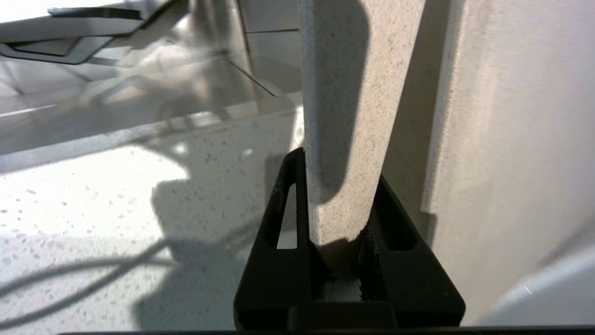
| farther from lens, point 560,311 or point 140,53 | Point 140,53 |
| point 150,150 observed depth | 0.14 m |
| point 97,69 ↔ point 238,28 distance | 0.40 m |
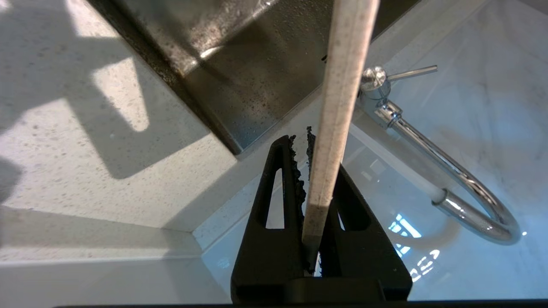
| farther from lens, point 215,100 or point 140,215 | Point 215,100 |
| point 447,254 observed depth | 0.51 m |
| point 140,215 ↔ point 444,198 distance | 0.40 m |
